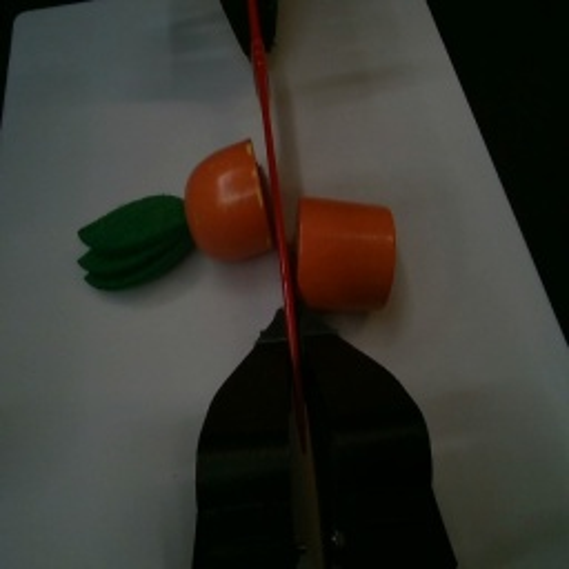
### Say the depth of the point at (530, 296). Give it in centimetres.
16.1 centimetres

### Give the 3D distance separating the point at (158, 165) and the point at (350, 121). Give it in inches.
3.9 inches

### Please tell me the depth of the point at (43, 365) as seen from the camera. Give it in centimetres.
14.7 centimetres

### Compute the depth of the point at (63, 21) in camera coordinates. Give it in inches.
7.7 inches

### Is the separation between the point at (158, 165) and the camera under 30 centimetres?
Yes

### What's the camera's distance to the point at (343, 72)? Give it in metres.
0.191 metres

